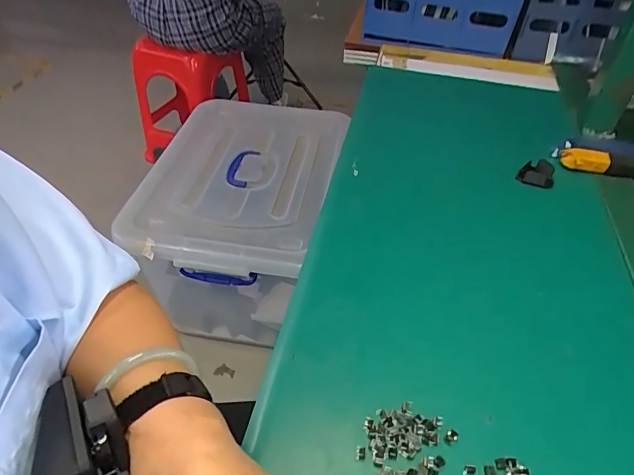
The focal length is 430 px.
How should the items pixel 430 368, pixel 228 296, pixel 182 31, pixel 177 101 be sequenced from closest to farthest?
pixel 430 368 → pixel 228 296 → pixel 182 31 → pixel 177 101

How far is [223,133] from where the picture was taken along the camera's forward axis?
125.7 centimetres

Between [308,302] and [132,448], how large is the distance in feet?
2.704

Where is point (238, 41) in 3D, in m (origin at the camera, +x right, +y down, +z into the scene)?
(-0.269, -0.672, 1.481)

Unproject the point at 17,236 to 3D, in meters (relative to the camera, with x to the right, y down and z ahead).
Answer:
(-0.164, -0.001, 0.236)

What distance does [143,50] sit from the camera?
155.7 cm

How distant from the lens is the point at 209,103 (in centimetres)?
139.8

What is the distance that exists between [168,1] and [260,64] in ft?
1.758

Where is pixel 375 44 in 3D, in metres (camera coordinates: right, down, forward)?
(0.109, -0.361, 0.807)

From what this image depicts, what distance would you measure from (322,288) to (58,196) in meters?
0.746

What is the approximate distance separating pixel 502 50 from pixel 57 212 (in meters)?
0.794

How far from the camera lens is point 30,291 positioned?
9.83 inches

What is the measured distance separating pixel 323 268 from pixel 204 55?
34.43 inches

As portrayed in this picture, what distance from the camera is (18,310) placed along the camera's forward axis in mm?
244

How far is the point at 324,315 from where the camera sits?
0.986m

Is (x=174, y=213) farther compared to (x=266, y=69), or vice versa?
(x=266, y=69)

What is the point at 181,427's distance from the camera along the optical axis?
23.0 centimetres

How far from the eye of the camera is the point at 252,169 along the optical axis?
1.117 meters

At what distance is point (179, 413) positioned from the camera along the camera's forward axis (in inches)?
9.31

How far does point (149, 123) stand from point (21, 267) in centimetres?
151.7

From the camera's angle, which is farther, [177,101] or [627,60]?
[177,101]

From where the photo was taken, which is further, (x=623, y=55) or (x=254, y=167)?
(x=254, y=167)

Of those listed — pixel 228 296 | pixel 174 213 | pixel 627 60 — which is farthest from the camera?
pixel 228 296
